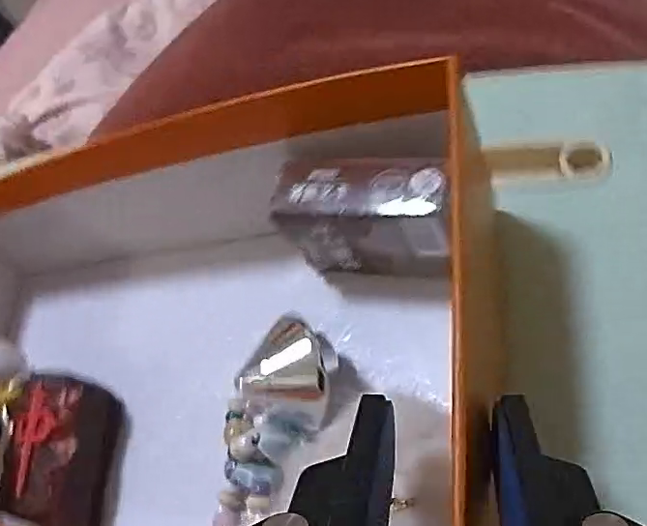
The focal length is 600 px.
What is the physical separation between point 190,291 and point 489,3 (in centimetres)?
19.2

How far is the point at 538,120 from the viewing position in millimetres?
215

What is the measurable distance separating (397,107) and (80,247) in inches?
6.37

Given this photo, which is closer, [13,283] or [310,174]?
[310,174]

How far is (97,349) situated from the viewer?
0.240m

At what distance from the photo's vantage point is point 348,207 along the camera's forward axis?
0.169 metres

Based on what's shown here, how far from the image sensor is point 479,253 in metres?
0.146

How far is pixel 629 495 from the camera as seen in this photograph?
135 millimetres

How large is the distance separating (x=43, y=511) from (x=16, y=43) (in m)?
1.121

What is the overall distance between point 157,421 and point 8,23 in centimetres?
171.1

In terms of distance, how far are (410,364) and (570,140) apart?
0.104m

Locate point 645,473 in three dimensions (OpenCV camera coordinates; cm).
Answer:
(8.4, 5.8, 13.7)

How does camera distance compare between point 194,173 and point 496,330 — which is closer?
point 496,330

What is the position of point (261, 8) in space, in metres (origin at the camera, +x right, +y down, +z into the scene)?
(-0.037, -0.135, 0.300)

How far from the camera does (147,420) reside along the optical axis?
8.28 inches

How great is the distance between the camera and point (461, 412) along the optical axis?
0.110 m

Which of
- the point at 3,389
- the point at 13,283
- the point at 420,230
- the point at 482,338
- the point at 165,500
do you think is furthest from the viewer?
the point at 13,283

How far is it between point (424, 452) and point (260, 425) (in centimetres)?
5.0

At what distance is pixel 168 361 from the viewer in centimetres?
22.0

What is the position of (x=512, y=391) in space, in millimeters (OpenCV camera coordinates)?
(54, 38, 166)

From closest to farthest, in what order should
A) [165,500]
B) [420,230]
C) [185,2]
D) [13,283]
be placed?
[420,230], [165,500], [13,283], [185,2]

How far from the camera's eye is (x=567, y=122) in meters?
0.210

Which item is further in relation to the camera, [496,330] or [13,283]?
[13,283]
